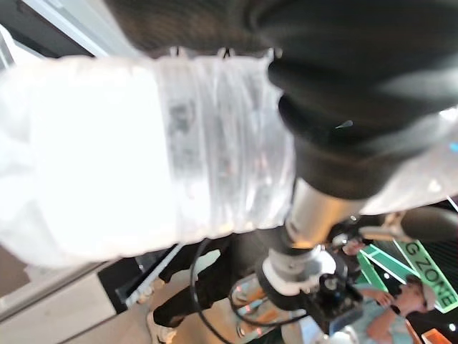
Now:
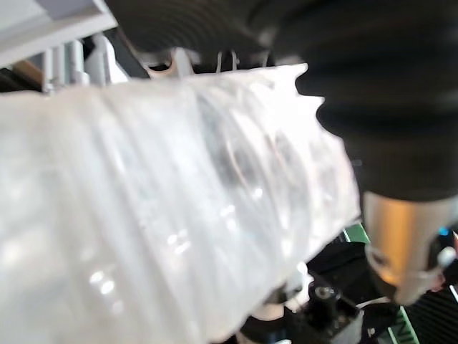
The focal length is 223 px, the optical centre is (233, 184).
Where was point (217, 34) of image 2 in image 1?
on the gripper
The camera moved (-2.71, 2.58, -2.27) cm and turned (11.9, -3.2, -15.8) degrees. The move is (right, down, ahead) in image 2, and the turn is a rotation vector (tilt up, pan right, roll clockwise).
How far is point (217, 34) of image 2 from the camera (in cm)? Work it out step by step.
Match in image 1: it moves with the camera, so can't triangulate
Depth by eye ~ 5.8 cm
